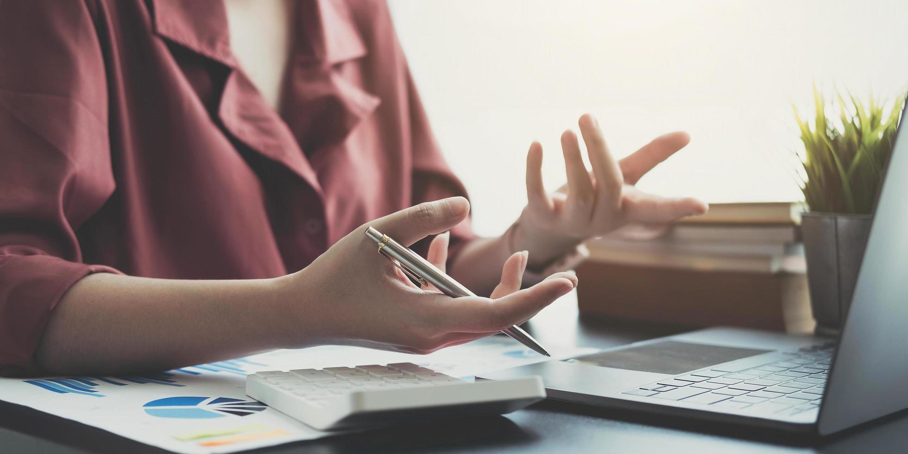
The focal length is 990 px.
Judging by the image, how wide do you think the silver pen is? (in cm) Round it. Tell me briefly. Best guess: 1 cm.
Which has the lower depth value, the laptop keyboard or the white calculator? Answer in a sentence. The white calculator is closer to the camera.
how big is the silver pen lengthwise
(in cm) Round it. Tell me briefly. Estimated 12 cm.
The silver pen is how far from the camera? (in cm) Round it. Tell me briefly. About 56 cm from the camera.
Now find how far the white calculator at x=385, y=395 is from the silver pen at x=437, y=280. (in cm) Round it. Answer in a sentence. It's about 11 cm.
